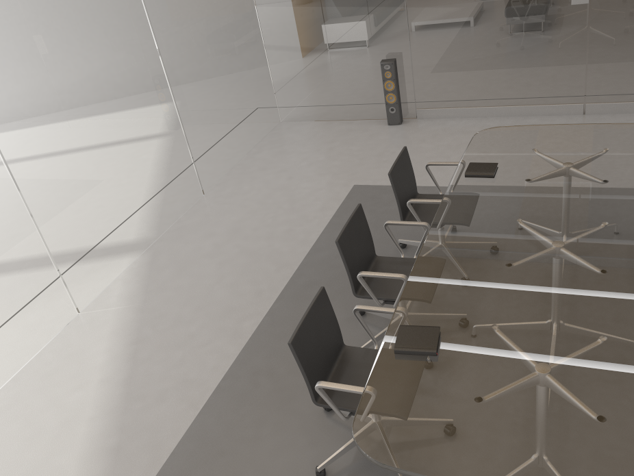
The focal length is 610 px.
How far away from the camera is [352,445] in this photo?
9.95ft

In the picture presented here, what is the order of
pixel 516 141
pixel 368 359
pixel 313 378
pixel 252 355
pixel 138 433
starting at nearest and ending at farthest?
1. pixel 313 378
2. pixel 368 359
3. pixel 138 433
4. pixel 252 355
5. pixel 516 141

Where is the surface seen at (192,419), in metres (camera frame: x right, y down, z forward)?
(-0.72, 1.05, 3.50)

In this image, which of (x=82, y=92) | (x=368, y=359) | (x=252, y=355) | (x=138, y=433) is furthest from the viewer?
(x=82, y=92)

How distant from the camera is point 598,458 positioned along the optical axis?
202cm

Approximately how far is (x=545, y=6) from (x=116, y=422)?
16.8 ft

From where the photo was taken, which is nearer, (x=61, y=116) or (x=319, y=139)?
(x=61, y=116)

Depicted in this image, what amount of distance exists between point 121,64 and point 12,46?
1.02 metres

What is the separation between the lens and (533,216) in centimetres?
334

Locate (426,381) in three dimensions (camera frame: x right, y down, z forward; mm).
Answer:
(445, 579, 2450)

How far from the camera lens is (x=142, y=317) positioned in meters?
4.47

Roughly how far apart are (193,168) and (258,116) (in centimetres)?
140

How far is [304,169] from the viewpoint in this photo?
6.17 meters

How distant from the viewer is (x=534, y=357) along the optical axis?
2.45 m

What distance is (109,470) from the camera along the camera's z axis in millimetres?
3296

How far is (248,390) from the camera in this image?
3.61m

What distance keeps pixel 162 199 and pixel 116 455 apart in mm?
2645

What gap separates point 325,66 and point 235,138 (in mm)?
1326

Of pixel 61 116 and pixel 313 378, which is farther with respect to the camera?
pixel 61 116

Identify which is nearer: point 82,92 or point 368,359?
point 368,359

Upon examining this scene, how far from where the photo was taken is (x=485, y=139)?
4.30 m

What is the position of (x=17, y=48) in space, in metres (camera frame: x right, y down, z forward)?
(-1.99, -1.26, 4.05)

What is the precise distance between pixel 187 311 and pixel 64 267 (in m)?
0.98
